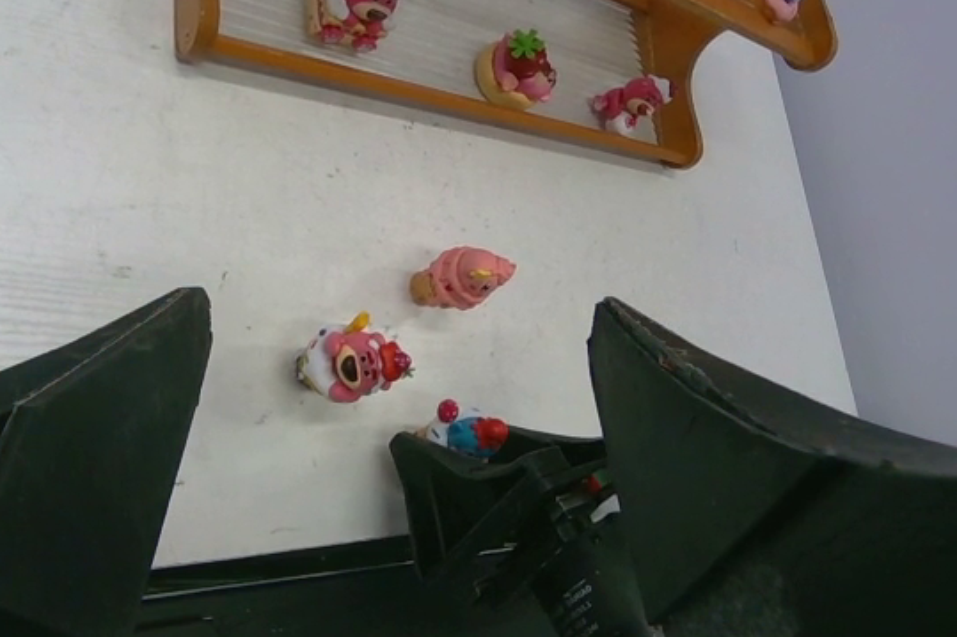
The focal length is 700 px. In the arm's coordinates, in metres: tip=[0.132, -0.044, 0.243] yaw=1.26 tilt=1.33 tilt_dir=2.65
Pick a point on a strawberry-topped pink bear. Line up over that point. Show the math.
Strawberry-topped pink bear: pixel (355, 0)
Where the gripper would land: (108, 412)
Offset right in the picture ~ 0.086 m
Offset up in the picture ~ 0.246 m
Picture right, in the arm's axes = (cos(yaw), sin(yaw)) = (cos(1.26), sin(1.26)) = (0.306, 0.952)
Picture up, in the arm's axes = (-sin(yaw), cos(yaw)) = (-0.952, 0.306)
Move = offset right * picture right + offset up * picture up = 0.086 * (0.306, 0.952) + 0.246 * (-0.952, 0.306) = (-0.208, 0.157) m
Target = tip + move = (0.132, -0.044) + (-0.208, 0.157) = (-0.076, 0.113) m
Length of the move = sqrt((-0.208)**2 + 0.157**2) = 0.261 m
Lined up already (within 0.02 m)? 0.261 >= 0.02, so no
